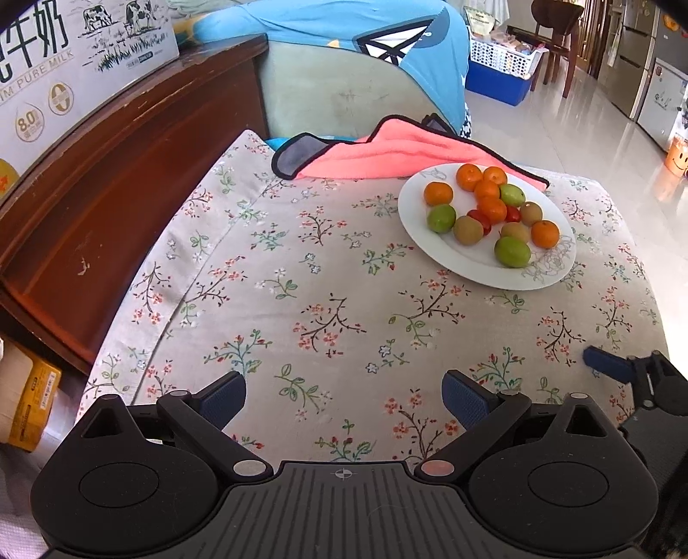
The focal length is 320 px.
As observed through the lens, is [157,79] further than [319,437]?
Yes

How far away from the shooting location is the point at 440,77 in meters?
0.353

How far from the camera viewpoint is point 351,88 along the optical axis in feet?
1.326

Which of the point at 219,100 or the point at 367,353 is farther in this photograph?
the point at 219,100

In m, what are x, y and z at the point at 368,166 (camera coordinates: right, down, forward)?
(0.029, -0.161, 0.372)

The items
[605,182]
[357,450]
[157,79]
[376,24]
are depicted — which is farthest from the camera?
[605,182]

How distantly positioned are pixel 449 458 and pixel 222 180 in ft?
1.227

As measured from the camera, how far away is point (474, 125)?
1.198 m

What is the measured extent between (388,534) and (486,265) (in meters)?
0.278

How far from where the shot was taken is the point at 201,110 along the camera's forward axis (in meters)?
0.307

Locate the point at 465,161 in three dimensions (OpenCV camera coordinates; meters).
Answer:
(0.160, -0.181, 0.379)

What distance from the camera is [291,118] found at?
46.6 centimetres

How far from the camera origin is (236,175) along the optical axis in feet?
1.195

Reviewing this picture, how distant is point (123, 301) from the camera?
24.9cm

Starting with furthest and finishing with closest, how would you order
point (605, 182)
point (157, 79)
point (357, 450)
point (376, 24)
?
point (605, 182), point (376, 24), point (157, 79), point (357, 450)

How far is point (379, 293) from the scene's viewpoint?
0.897 ft

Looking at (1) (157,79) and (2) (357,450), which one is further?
(1) (157,79)

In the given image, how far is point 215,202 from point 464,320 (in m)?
0.288

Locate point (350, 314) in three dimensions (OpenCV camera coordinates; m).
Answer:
(0.005, 0.014, 0.263)

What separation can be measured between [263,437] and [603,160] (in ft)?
5.852

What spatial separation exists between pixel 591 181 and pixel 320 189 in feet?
1.442

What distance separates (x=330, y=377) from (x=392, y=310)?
2.99 inches

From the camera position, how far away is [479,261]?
0.284 m
